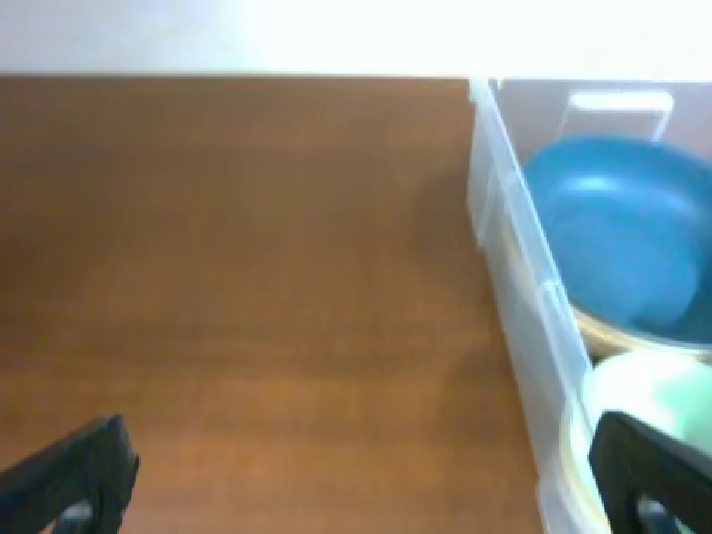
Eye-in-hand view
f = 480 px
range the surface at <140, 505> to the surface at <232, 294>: 0.164 m
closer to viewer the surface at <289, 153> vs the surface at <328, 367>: The surface at <328, 367>
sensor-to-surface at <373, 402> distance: 0.338 m
